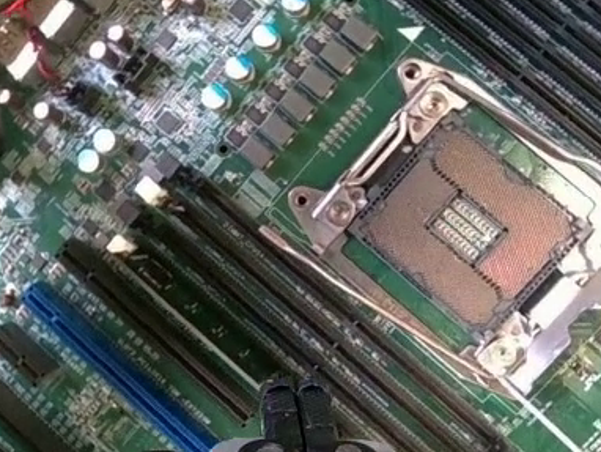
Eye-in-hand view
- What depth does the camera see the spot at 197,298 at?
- Somewhere near 211 mm.
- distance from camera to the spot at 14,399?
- It's 220 mm away.
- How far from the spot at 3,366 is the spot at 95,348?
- Best guess: 43 mm.
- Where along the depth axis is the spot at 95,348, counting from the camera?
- Maybe 209 mm.
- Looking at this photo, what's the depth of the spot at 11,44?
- I'd say 202 mm.
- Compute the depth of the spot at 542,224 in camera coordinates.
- It's 206 mm away.
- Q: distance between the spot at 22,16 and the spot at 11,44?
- Estimated: 11 mm.
